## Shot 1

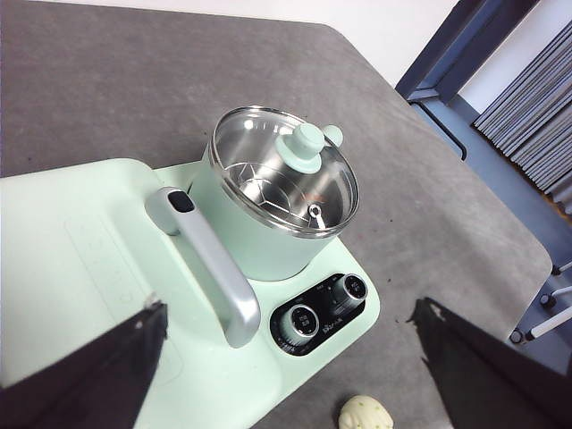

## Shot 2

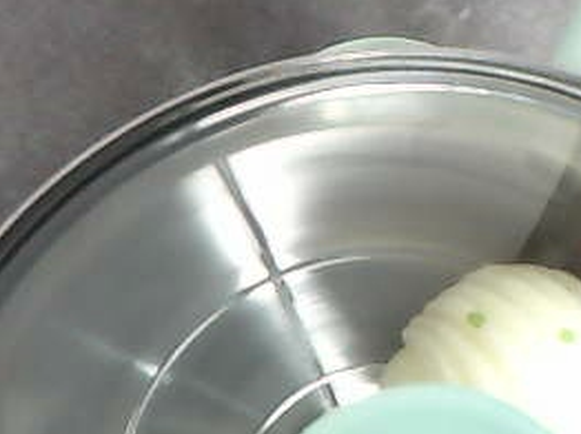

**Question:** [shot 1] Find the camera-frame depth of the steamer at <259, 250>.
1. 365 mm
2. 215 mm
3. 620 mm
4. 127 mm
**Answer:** 1.

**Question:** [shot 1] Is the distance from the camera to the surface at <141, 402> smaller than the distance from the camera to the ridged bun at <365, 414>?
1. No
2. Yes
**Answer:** 2.

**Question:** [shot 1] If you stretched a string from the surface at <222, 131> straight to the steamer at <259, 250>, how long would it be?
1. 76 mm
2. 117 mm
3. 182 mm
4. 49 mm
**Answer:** 2.

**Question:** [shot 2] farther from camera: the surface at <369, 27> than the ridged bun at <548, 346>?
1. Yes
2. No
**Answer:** 1.

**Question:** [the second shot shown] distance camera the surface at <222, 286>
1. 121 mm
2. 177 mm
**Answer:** 2.

